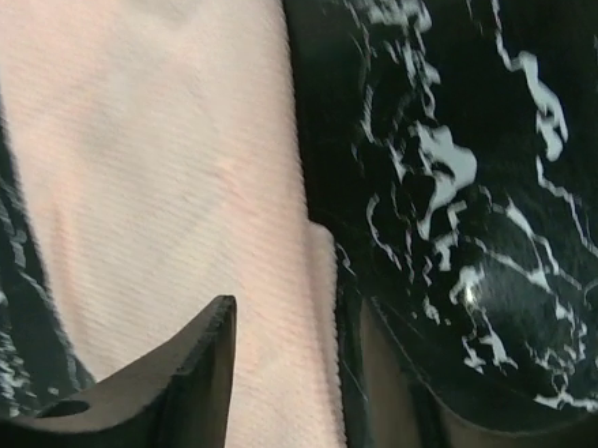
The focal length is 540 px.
How far away from the viewer does pixel 437,98 sit in millimetres? Tell me briefly. Estimated at 277 millimetres.
How much farther away does pixel 205,113 sit than pixel 580,179 in millimetres? Tell me briefly. Pixel 205,113 is farther by 47 millimetres.
Out of pixel 26,21 and pixel 457,302, which is closer in? Tell me briefly. Pixel 457,302 sits closer.
How much distance separates the camera from pixel 249,158 in millimetres? Tell me briefly. Approximately 299 millimetres.
i need the depth for pixel 270,18
[millimetres] Tell me briefly. The depth is 293 millimetres.
How far apart, point to point, are pixel 437,98 and pixel 26,21 in millimetres? Tell me briefly. Around 257 millimetres, point to point.
dist pixel 270,18 to pixel 457,302 in millimetres? Tell me briefly. Just about 183 millimetres.
